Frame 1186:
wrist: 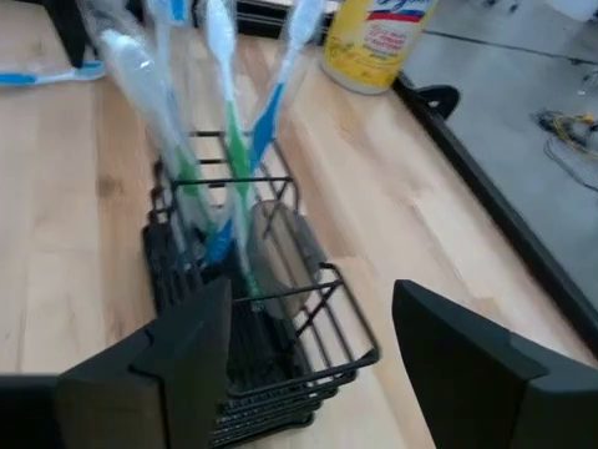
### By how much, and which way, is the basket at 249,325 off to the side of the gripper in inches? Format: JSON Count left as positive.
{"left_in": 1.1}

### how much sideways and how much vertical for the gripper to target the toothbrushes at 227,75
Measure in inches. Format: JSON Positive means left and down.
{"left_in": 1.4, "down_in": -2.2}

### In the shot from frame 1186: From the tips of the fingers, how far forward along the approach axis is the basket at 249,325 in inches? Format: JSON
{"value_in": 5.5}

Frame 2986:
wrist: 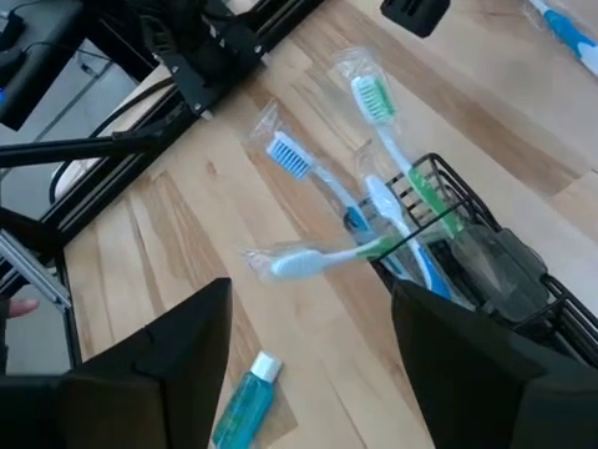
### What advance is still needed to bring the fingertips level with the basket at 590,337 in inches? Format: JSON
{"value_in": 3.1}

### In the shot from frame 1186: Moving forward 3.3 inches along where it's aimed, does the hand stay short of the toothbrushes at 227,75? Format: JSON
{"value": true}

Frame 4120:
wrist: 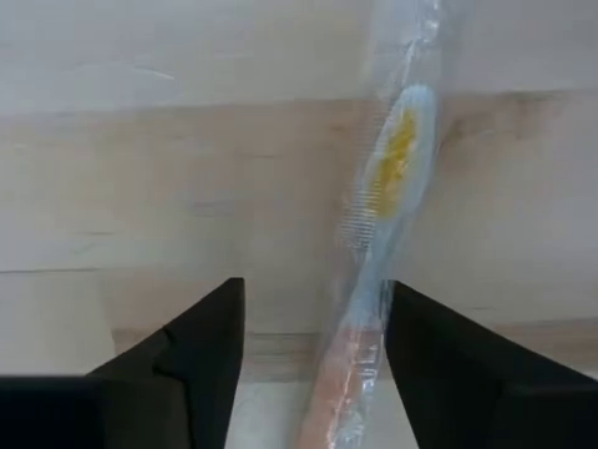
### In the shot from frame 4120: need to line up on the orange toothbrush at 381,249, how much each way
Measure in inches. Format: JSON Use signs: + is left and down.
{"left_in": -0.8, "down_in": -0.4}

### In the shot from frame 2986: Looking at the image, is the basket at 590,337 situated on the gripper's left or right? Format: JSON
{"value": "right"}

